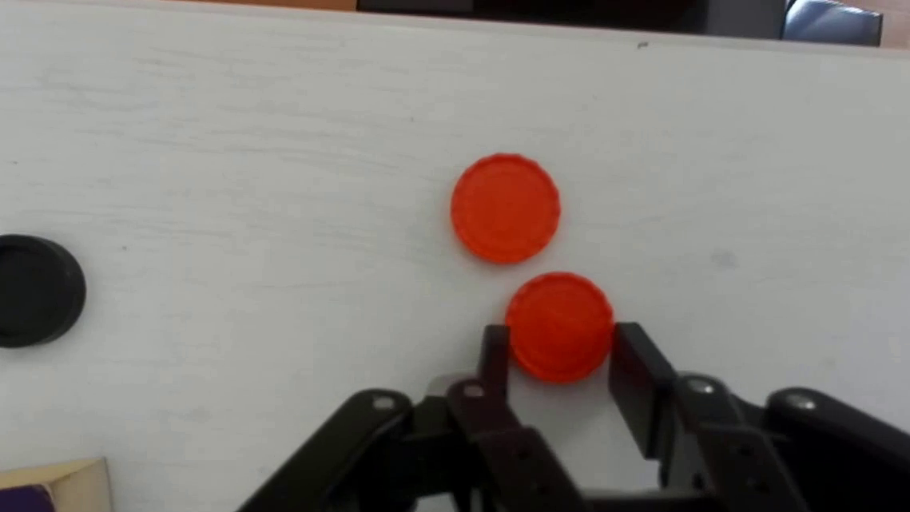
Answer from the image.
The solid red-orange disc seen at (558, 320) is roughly 3cm across.
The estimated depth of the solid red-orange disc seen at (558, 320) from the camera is 17cm.
